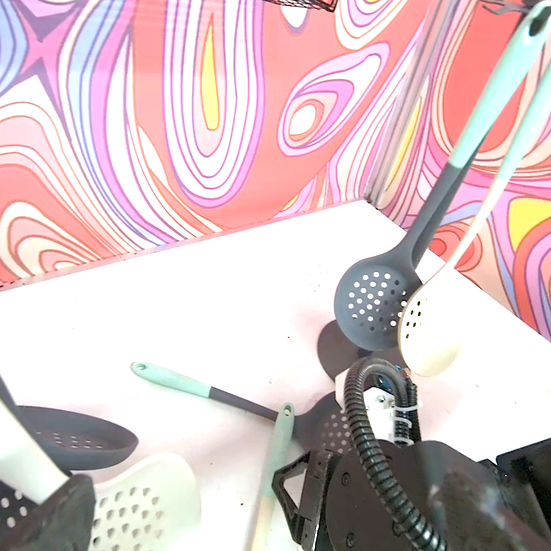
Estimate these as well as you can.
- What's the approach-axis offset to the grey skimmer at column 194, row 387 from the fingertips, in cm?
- 29.3 centimeters.
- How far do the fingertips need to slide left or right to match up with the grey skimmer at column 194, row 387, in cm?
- 9.0 centimeters left.
